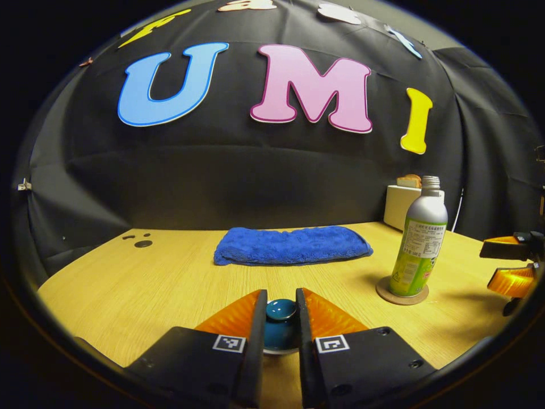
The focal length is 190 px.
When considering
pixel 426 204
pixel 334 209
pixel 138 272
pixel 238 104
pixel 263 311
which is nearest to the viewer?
pixel 263 311

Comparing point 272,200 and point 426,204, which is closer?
point 426,204

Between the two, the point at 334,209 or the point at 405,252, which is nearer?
the point at 405,252

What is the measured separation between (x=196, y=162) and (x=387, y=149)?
0.605 meters

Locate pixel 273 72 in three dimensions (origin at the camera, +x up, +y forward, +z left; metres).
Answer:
(0.431, 0.399, 0.006)

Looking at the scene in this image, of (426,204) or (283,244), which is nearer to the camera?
(426,204)

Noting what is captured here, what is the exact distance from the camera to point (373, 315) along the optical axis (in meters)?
0.167

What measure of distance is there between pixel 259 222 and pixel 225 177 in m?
0.182

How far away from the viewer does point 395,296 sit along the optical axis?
19.3cm

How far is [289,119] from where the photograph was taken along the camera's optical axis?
449 millimetres

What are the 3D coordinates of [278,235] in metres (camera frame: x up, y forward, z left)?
(-0.087, 0.450, -0.014)

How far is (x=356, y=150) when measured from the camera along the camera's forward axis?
0.506 meters

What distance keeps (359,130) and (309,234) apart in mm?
389

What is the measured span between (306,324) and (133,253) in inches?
18.03

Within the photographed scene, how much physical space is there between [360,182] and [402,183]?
0.583 feet

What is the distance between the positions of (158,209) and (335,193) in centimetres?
55.8

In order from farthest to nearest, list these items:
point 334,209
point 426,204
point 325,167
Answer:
point 334,209
point 325,167
point 426,204

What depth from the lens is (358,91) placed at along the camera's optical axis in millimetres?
439

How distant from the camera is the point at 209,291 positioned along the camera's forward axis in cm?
24.2

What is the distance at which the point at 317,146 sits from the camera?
1.605 feet

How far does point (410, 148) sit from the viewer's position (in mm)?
513

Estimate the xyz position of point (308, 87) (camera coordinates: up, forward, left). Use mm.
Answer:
(389, 423, -96)

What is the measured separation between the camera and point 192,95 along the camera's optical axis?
387 mm
